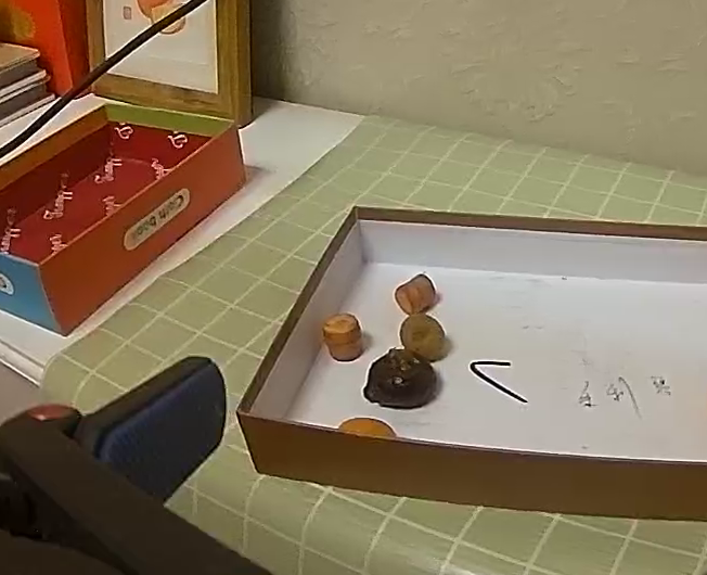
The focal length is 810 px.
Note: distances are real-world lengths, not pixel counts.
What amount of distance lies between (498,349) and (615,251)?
0.110 m

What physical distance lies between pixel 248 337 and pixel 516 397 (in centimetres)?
18.1

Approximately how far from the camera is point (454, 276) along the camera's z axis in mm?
564

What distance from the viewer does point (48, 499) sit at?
0.274ft

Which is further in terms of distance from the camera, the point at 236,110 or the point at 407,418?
the point at 236,110

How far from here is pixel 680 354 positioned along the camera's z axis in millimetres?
466

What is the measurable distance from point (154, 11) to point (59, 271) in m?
0.413

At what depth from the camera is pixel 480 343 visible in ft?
1.652

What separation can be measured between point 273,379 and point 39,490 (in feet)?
1.194

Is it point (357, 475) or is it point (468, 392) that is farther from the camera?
point (468, 392)

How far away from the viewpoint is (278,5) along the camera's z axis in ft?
2.692

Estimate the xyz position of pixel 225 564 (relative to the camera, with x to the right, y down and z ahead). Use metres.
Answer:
(-0.012, 0.025, 0.071)

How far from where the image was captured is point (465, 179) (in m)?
0.672

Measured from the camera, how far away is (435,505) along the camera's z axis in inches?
15.91

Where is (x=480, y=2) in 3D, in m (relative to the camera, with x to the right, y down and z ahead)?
(0.111, -0.256, 0.692)

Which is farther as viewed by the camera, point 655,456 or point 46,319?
point 46,319

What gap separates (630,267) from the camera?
0.526m

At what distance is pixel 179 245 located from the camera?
2.094 ft

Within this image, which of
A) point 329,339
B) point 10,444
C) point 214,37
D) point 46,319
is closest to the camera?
point 10,444

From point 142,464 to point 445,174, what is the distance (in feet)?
1.929

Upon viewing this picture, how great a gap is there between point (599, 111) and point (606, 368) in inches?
12.09

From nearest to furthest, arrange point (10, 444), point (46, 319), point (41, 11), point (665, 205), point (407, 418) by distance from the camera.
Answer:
point (10, 444), point (407, 418), point (46, 319), point (665, 205), point (41, 11)

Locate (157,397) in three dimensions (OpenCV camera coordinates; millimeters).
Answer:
(-31, 17, 123)
